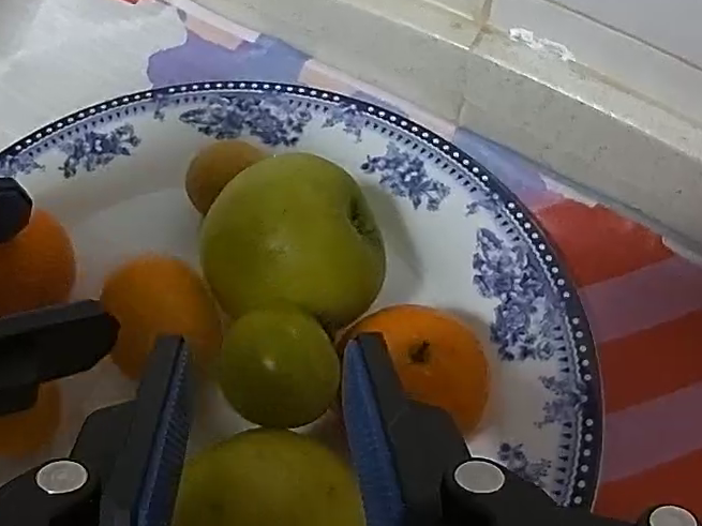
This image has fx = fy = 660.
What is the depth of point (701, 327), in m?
0.170
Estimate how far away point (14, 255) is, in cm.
17.3
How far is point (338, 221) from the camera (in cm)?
16.0
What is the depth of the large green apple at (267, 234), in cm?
16.8
